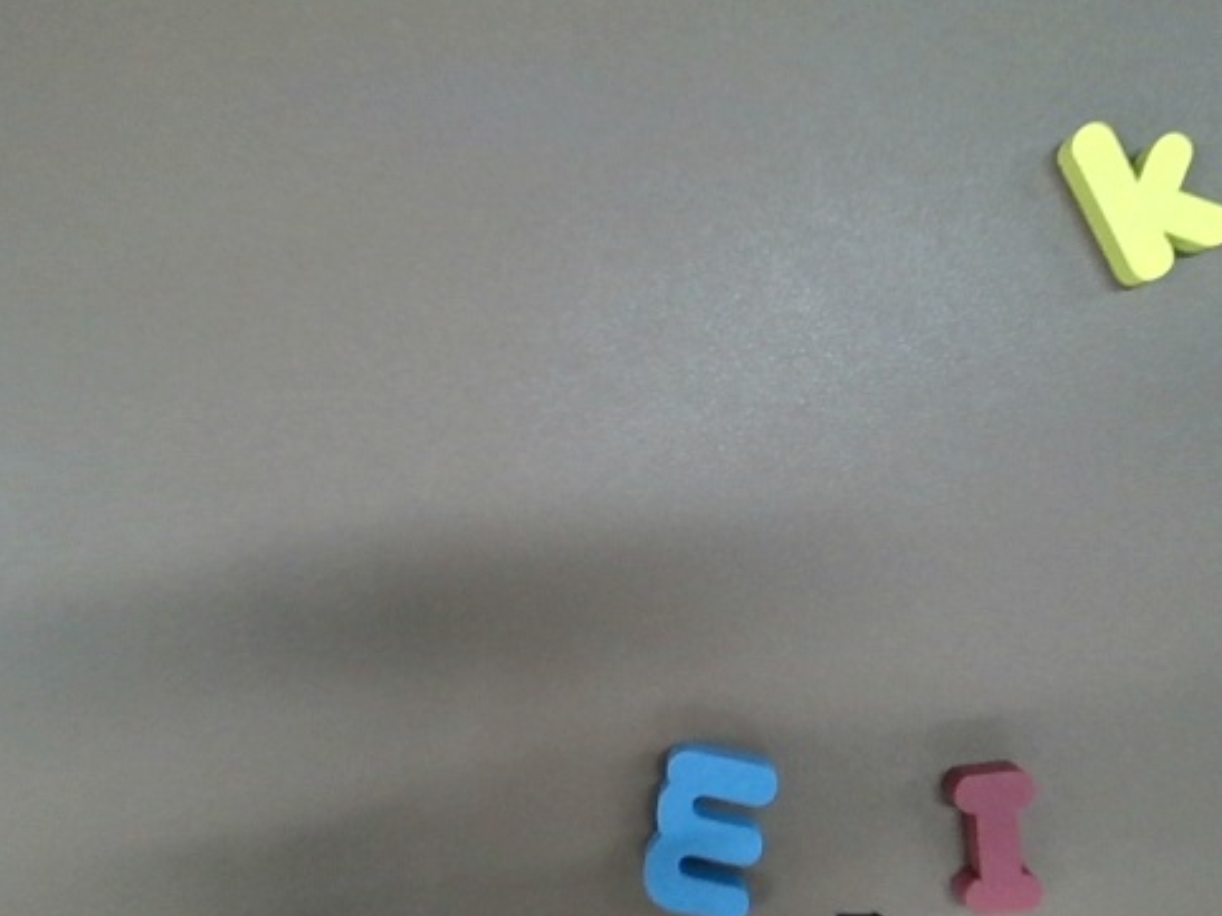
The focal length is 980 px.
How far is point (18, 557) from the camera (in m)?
0.216
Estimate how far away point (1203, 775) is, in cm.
21.2
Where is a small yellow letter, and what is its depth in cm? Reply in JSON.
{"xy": [1139, 211], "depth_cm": 19.2}
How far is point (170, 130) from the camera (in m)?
0.204
